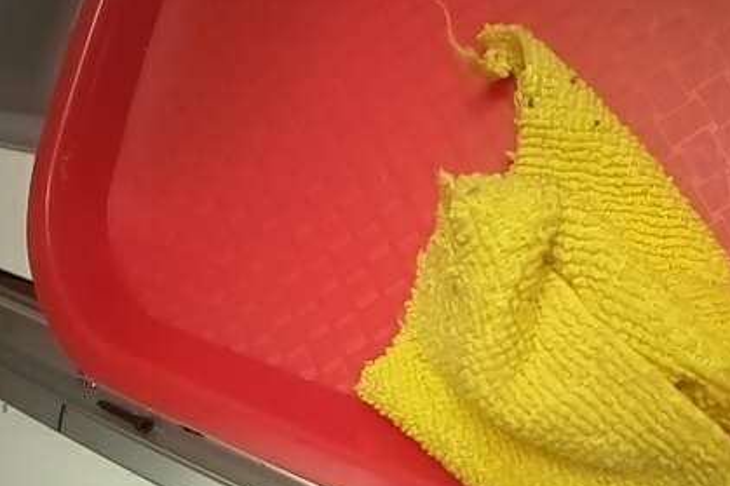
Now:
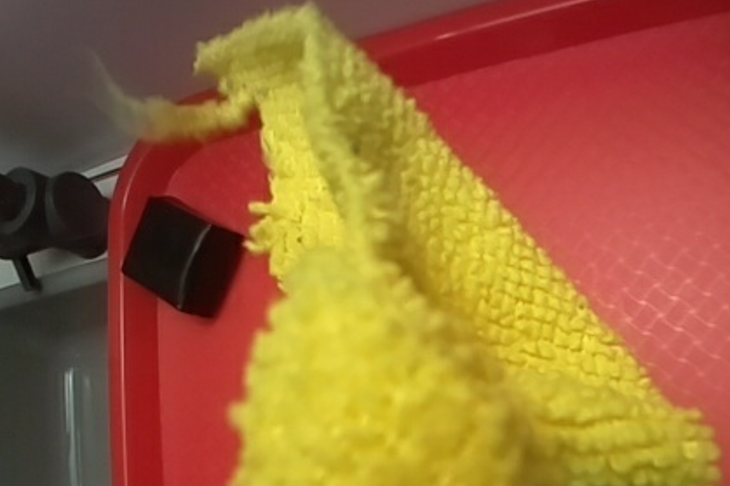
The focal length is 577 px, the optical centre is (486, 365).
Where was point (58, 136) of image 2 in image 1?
out of view
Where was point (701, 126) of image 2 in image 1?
out of view
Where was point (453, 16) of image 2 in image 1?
out of view
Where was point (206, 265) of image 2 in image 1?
out of view
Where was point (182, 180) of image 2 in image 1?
out of view
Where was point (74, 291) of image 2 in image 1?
out of view
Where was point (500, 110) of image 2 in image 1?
out of view
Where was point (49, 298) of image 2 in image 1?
out of view
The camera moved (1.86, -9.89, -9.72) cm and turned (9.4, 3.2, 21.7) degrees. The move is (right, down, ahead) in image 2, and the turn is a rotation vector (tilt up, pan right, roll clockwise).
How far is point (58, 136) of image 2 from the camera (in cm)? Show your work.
Same point in image 1: out of view, so can't triangulate
Depth ≈ 29.2 cm
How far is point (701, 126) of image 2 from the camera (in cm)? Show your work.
Same point in image 1: out of view, so can't triangulate
Depth ≈ 21.3 cm
